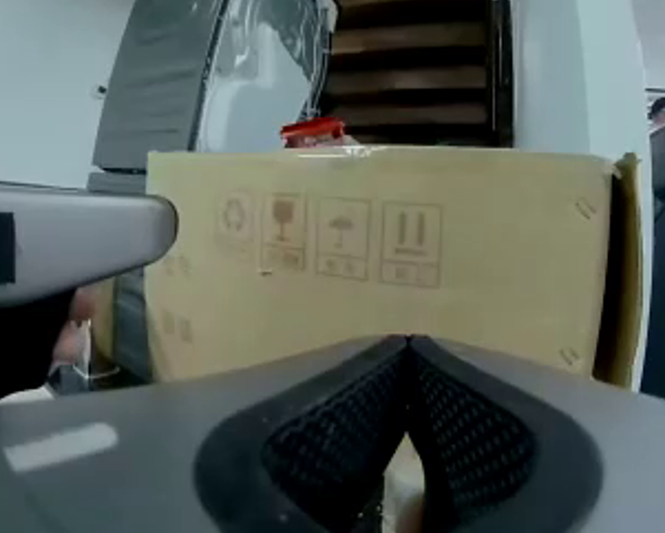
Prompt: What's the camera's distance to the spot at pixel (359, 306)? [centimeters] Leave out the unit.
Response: 29

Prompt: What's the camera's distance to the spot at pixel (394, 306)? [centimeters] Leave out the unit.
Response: 28

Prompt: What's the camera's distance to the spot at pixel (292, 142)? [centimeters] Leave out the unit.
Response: 56

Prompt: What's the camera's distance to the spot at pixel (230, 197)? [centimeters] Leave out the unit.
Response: 33

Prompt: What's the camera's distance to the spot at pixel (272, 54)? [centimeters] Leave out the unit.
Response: 81

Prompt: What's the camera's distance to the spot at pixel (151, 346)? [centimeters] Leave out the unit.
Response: 44

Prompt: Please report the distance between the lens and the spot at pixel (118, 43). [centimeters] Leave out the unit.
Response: 195

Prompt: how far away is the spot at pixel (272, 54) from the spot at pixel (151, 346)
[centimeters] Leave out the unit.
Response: 77

